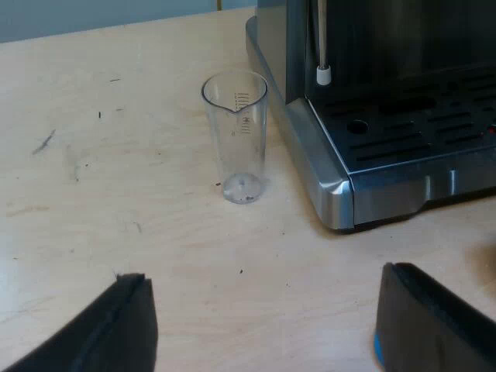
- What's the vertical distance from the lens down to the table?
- The camera is at 0.325 meters.
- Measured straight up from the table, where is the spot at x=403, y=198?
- It's 0.034 meters up.
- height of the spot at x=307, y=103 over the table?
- Its height is 0.056 meters.
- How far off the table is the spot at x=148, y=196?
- It's 0.000 meters up.
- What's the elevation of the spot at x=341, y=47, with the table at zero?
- Its height is 0.101 meters.
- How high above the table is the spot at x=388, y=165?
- Its height is 0.056 meters.
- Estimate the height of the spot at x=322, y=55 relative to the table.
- Its height is 0.108 meters.
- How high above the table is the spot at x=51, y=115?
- It's 0.000 meters up.
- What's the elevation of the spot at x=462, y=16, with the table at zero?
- Its height is 0.111 meters.
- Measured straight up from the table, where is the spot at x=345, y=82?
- It's 0.064 meters up.
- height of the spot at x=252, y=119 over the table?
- Its height is 0.097 meters.
